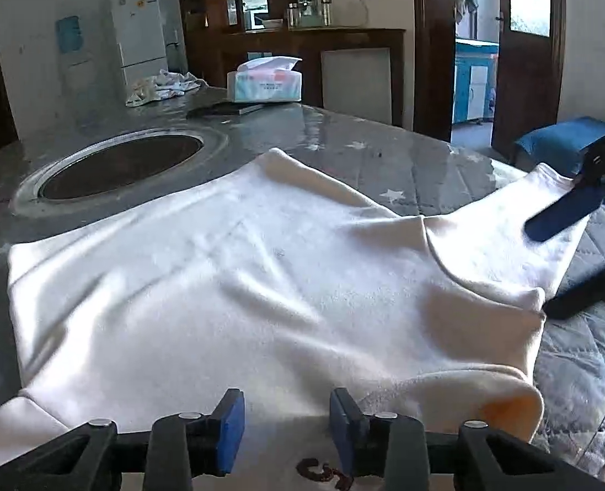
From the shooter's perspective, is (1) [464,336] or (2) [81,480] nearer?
(2) [81,480]

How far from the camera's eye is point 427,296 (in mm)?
229

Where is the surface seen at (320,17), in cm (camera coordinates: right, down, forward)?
(12.0, -140.5, 223.2)

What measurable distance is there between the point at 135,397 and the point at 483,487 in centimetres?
16.4

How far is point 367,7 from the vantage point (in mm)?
2205

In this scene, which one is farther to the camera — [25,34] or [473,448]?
[25,34]

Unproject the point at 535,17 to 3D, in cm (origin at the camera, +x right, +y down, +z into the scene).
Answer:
(139.0, -142.3, 189.3)

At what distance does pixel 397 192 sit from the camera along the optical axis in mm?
366

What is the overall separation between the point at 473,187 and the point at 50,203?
47.2 cm

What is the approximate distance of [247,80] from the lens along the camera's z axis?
670 mm

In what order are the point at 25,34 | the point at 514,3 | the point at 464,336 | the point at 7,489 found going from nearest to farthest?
1. the point at 7,489
2. the point at 464,336
3. the point at 514,3
4. the point at 25,34

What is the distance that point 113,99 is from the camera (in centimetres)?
383.5

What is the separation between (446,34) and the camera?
2083mm

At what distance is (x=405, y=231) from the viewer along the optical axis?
0.927ft

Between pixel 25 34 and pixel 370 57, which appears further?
pixel 25 34

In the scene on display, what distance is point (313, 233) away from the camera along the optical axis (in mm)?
299

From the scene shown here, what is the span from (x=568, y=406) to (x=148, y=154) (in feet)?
1.814

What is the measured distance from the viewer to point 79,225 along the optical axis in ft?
1.175

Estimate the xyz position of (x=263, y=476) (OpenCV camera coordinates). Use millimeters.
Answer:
(-15, 89, 140)

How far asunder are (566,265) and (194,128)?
21.94 inches

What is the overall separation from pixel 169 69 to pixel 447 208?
14.233 feet

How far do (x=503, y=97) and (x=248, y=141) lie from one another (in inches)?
95.65

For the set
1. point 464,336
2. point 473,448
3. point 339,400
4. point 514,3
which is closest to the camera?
point 473,448
